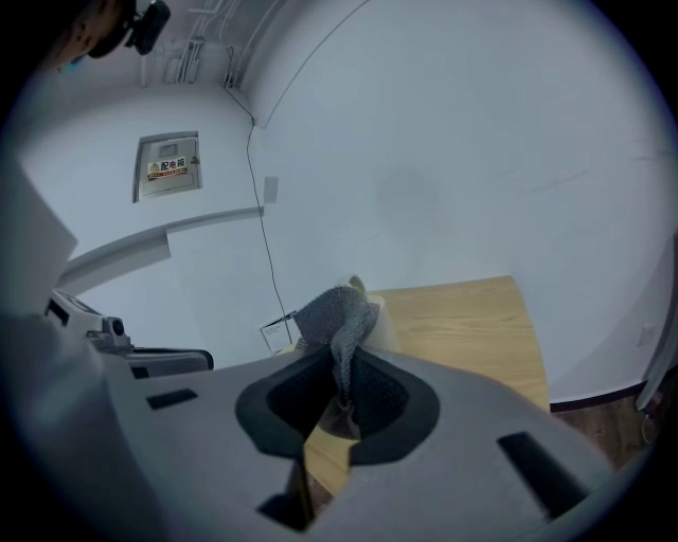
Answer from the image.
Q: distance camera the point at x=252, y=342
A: The point at x=252, y=342 sits about 0.922 meters away.
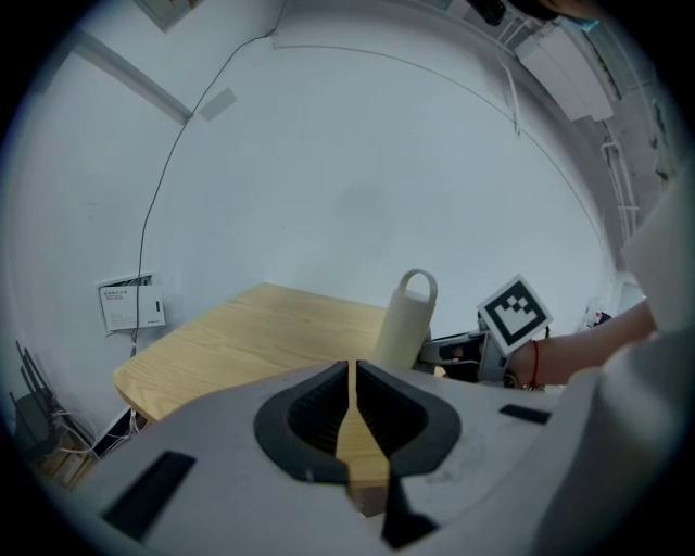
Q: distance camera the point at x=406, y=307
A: The point at x=406, y=307 sits about 0.184 meters away.
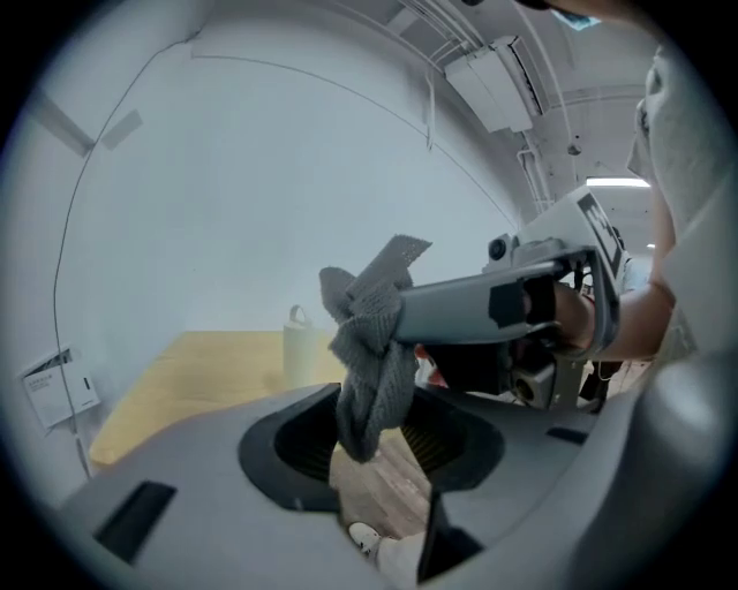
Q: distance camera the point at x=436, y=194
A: The point at x=436, y=194 sits about 1.119 meters away.
